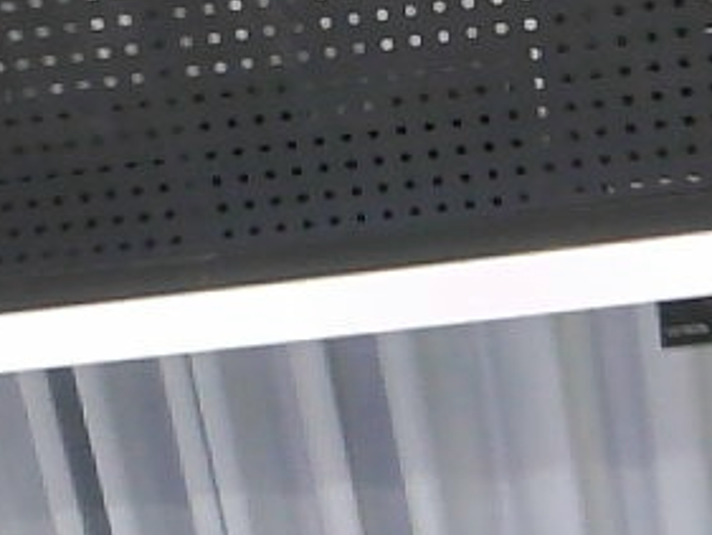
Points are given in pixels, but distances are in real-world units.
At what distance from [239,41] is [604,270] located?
23.8cm

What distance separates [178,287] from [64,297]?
0.071 meters

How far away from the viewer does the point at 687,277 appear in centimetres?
67.3

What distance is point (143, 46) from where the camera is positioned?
0.721 meters

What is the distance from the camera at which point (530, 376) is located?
1.448 m

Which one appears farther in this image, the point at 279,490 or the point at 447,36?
the point at 279,490

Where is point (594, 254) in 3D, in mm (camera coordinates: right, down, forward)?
(132, -7, 688)

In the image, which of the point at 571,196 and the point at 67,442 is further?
the point at 67,442

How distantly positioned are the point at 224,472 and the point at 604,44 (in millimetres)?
991

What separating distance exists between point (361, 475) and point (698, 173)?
938mm

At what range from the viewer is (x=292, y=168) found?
726mm

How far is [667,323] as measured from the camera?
68.7 cm

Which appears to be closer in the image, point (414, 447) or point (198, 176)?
point (198, 176)

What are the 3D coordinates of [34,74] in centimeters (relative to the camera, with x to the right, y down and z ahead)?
(-18.1, -10.9, 73.7)

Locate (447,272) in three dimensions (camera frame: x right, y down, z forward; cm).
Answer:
(5.2, 0.3, 70.8)

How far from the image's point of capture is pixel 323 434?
1517 millimetres

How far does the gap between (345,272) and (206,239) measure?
0.275 ft

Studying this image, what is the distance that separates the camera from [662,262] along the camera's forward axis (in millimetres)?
675

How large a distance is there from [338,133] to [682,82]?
7.62 inches

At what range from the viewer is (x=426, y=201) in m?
0.718

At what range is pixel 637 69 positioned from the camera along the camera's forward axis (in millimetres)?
679
